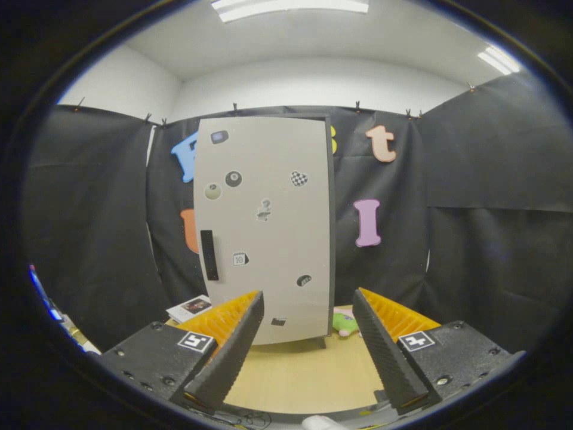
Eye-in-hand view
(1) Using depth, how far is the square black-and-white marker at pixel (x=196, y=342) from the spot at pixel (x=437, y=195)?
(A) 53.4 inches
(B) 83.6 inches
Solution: A
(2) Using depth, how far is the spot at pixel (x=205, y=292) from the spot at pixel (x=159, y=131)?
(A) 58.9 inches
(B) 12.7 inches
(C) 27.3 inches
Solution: A
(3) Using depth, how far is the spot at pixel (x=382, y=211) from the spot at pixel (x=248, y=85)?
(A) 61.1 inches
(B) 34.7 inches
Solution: A
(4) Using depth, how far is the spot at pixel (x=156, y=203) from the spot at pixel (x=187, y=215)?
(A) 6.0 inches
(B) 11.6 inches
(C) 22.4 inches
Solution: B
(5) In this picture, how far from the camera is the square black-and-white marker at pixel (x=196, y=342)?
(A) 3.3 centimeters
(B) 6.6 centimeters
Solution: B
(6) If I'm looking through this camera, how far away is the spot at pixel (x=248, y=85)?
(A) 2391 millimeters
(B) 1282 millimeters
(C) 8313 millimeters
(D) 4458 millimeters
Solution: B
